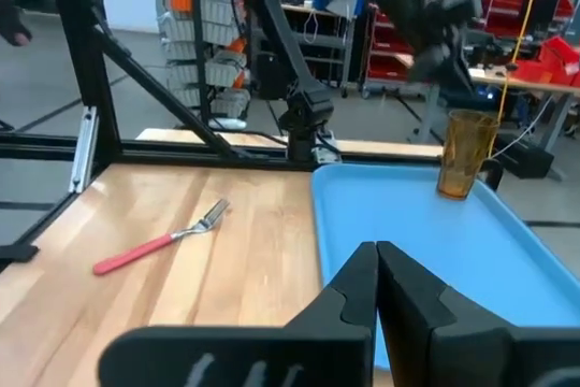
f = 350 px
lateral correction for the red handle at x=105, y=267	left
jaw tips to the red handle at x=105, y=267 forward along the tool axis	26.5 cm
up-down alignment to the red handle at x=105, y=267, tool frame	down 17.3 cm
